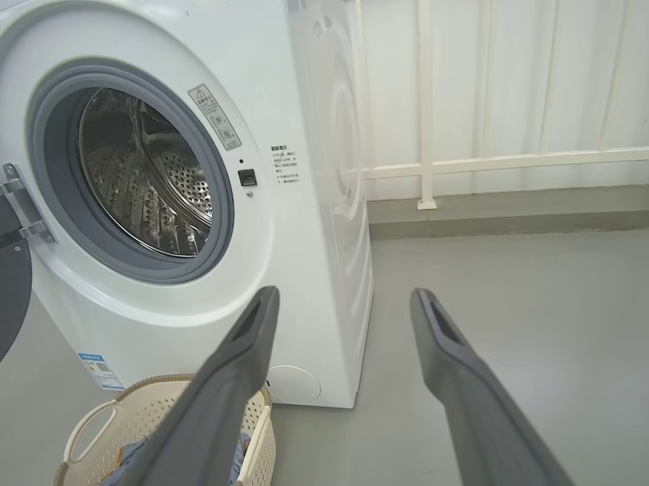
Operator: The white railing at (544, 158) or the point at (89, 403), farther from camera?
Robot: Between the white railing at (544, 158) and the point at (89, 403), the object deeper in the scene is the white railing at (544, 158).
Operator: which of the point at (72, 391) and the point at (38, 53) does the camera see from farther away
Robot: Of the two, the point at (72, 391) and the point at (38, 53), the farther is the point at (72, 391).
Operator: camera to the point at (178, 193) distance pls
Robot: From the lens, the point at (178, 193) is about 28.2 in away.
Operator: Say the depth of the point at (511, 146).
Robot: The camera's distance to the point at (511, 146) comes out to 41.9 in.
